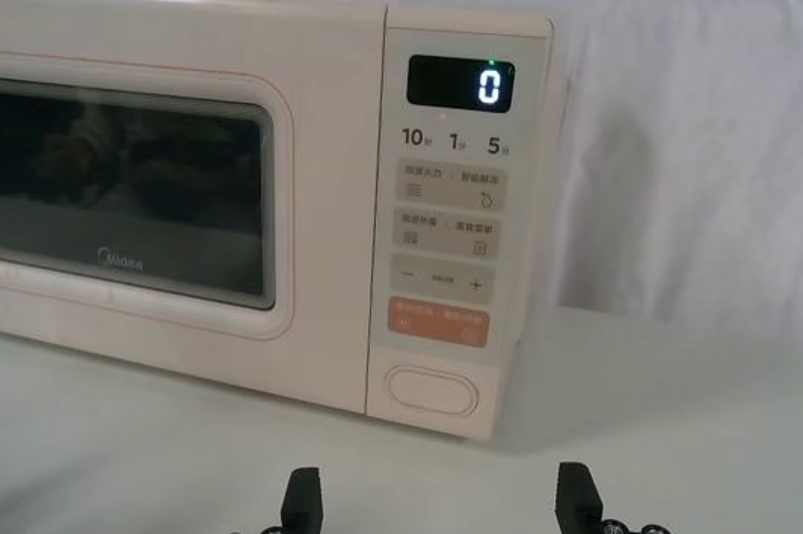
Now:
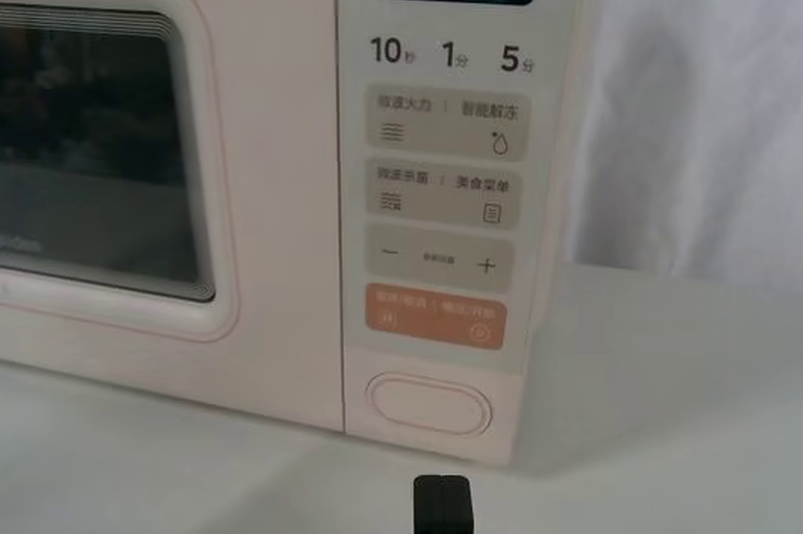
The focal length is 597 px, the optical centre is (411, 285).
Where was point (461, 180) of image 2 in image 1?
[459, 224]
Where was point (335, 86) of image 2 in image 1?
[376, 158]
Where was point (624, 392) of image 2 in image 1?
[585, 401]
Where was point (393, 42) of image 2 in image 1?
[417, 132]
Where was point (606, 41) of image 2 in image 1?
[583, 125]
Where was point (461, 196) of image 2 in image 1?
[459, 235]
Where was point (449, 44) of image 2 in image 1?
[454, 135]
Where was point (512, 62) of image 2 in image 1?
[495, 148]
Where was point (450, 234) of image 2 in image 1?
[451, 262]
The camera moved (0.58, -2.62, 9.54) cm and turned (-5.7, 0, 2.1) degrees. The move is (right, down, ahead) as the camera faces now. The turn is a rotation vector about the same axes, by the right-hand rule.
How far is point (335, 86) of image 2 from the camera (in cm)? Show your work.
Same point in image 1: (376, 158)
Lens distortion: small
Corrected for the turn = (376, 158) rotated by (5.7, 0, -2.1) degrees = (369, 96)
Parallax in x = 369 − 335 = 34 px
Pixels from centre = 369 − 411 = -42 px
Depth = (focal length × move right − pixels from centre × move ahead) / parallax = (597 × 0.58 − (-42) × 9.54) / 34 = (346.26 − (-400.68)) / 34 = 746.94 / 34 = 22.0 cm
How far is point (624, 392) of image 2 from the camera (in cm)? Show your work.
Same point in image 1: (585, 401)
Lens distortion: small
Corrected for the turn = (585, 401) rotated by (5.7, 0, -2.1) degrees = (586, 334)
Parallax in y = 334 − 392 = -58 px
Pixels from centre = 334 − 285 = 49 px
Depth = (focal length × move down − pixels from centre × move ahead) / parallax = (597 × (-2.62) − 49 × 9.54) / (-58) = (-1564.14 − 467.46) / (-58) = -2031.6 / (-58) = 35.0 cm
